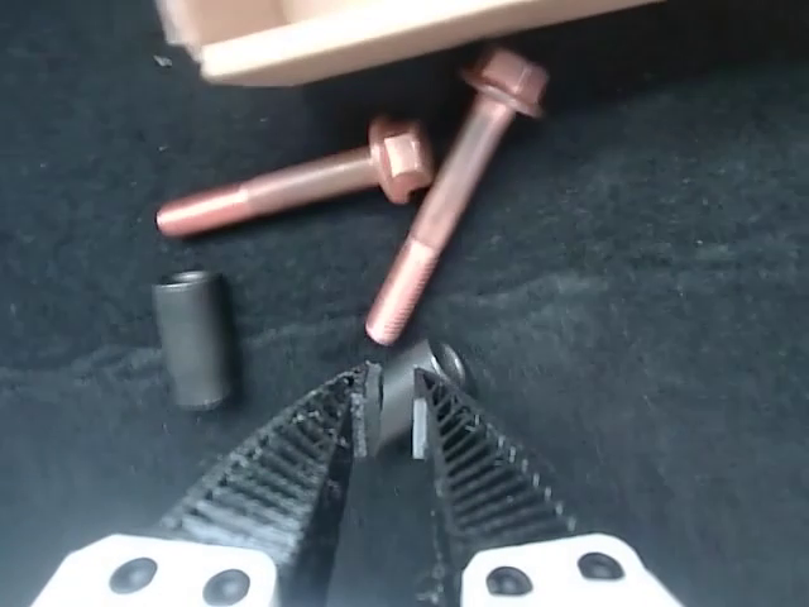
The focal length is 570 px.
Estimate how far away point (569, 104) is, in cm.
13.2
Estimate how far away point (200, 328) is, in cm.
15.5
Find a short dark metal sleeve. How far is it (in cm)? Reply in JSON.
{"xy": [192, 338], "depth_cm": 15.5}
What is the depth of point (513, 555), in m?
0.078
